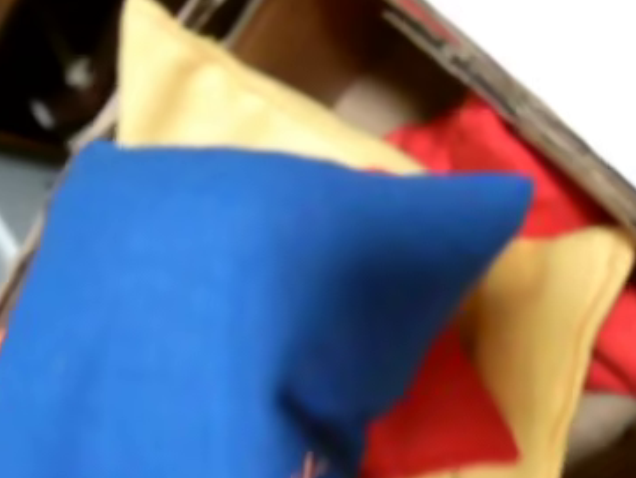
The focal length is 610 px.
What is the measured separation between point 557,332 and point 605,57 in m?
0.106

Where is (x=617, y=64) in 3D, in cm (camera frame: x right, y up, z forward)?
(9.1, 5.2, 20.1)

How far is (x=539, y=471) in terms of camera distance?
13.5 cm

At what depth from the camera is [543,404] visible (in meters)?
0.136

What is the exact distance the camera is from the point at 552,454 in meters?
0.135

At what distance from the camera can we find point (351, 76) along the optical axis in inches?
8.96

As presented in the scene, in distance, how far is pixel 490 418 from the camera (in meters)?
0.139

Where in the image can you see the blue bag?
[229,381]

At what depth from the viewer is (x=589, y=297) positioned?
0.444 ft

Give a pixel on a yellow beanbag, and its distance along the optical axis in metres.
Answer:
[555,364], 0.136 metres

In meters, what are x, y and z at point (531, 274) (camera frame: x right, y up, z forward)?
(0.049, -0.008, 0.143)

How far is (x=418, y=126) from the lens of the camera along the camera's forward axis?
0.682 ft

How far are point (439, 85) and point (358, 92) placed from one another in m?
0.029

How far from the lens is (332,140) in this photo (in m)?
0.170

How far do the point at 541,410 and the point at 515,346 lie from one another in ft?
0.050
